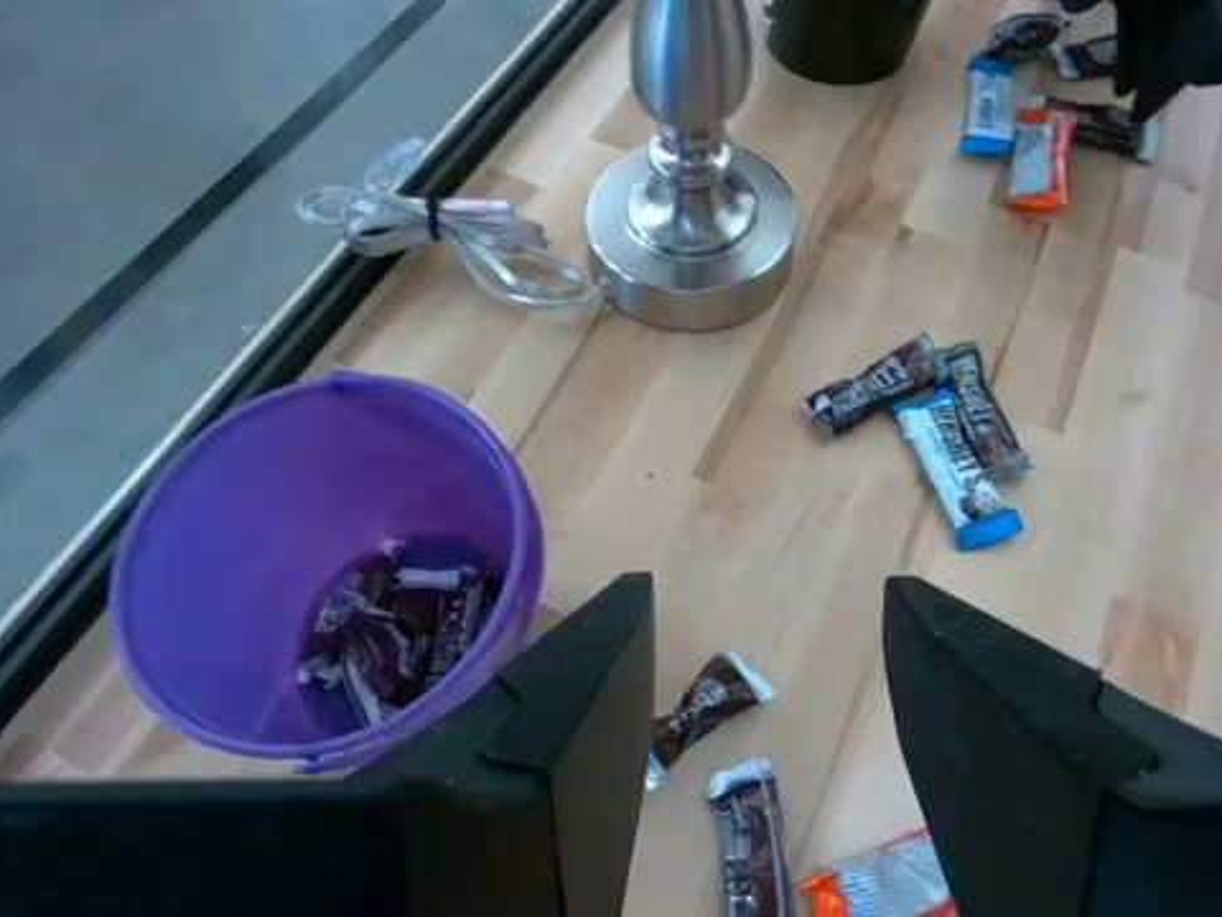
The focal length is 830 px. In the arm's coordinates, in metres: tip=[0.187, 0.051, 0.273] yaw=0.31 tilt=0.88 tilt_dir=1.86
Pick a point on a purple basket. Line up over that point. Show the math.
Purple basket: pixel (324, 561)
Spot straight below the gripper: (709, 844)
Offset right in the picture ≈ -0.186 m
Offset up in the picture ≈ 0.121 m
Picture right, in the arm's axes = (cos(yaw), sin(yaw)) = (cos(0.31), sin(0.31)) = (0.952, 0.305)
Picture up, in the arm's axes = (-sin(yaw), cos(yaw)) = (-0.305, 0.952)
Move = offset right × picture right + offset up × picture up = -0.186 × (0.952, 0.305) + 0.121 × (-0.305, 0.952) = (-0.214, 0.058) m
Target = tip + move = (0.187, 0.051) + (-0.214, 0.058) = (-0.027, 0.109) m
Distance to move = √((-0.214)² + 0.058²) = 0.222 m
Lined up already (within 0.02 m)? 0.222 ≥ 0.02, so no
